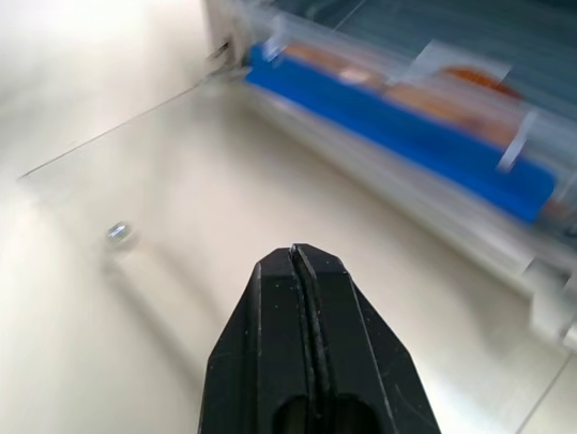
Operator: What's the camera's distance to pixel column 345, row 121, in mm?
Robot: Around 191 mm
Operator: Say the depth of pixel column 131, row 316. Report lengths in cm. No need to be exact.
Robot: Around 20 cm
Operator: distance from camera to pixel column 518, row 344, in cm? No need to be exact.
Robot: Around 18 cm
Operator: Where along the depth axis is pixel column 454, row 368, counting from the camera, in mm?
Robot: Around 180 mm
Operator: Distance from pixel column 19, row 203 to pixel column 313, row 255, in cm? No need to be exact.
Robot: Around 25 cm
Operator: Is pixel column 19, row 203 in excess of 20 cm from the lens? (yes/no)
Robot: Yes
